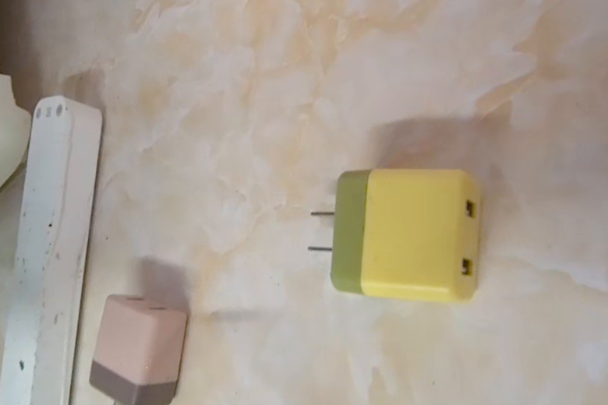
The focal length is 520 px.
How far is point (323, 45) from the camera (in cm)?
23.6
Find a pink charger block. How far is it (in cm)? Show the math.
Position in the image: (138, 347)
Edges: (95, 345), (180, 362)
Apparent span = sqrt((180 - 95)^2 + (362 - 345)^2) = 87 px
Real span ≈ 4.4 cm
Depth = focal length * real span / apparent span = 520 * 4.4 / 87 = 26.3 cm
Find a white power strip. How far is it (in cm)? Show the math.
Position in the image: (65, 123)
Edges: (9, 299), (79, 308)
Apparent span = sqrt((79 - 9)^2 + (308 - 299)^2) = 71 px
Real span ≈ 4.5 cm
Depth = focal length * real span / apparent span = 520 * 4.5 / 71 = 33.0 cm
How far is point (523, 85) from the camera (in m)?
0.184
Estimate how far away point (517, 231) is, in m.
0.181
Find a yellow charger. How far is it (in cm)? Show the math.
Position in the image: (403, 214)
Edges: (334, 232), (479, 237)
Apparent span = sqrt((479 - 334)^2 + (237 - 232)^2) = 145 px
Real span ≈ 5.0 cm
Depth = focal length * real span / apparent span = 520 * 5.0 / 145 = 17.9 cm
